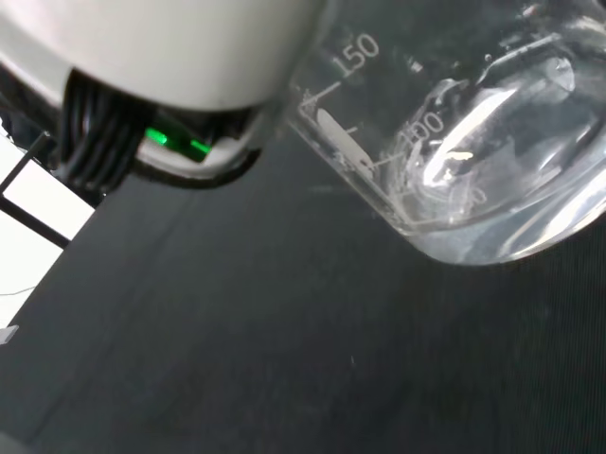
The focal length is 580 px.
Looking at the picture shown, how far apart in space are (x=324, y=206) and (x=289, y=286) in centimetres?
4.7

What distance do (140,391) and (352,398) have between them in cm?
13.5

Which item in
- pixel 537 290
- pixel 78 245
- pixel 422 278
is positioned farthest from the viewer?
pixel 78 245

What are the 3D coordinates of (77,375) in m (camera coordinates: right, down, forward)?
(-0.132, 0.086, 0.339)

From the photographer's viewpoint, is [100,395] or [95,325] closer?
[100,395]

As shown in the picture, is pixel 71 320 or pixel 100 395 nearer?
pixel 100 395

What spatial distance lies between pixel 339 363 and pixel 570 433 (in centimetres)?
8.0

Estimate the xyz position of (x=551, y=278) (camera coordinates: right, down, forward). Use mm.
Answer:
(67, 14, 158)

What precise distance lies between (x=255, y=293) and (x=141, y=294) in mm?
125

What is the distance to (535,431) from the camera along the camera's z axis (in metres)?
0.133

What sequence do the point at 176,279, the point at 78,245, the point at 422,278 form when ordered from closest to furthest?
the point at 422,278 < the point at 176,279 < the point at 78,245

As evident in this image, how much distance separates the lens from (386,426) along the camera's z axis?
0.162 metres

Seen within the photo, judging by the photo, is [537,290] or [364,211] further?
[364,211]

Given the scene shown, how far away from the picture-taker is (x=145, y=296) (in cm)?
35.2

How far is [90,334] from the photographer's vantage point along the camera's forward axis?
0.371 meters

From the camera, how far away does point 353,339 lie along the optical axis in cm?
19.6

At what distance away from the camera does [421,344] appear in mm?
173

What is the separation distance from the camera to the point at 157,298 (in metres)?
0.337

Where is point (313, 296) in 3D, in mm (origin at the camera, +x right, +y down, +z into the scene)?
(3, 27, 229)

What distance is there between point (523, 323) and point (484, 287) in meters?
0.020

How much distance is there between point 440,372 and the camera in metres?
0.162

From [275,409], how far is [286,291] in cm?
5.8

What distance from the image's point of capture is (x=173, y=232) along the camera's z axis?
1.311 ft
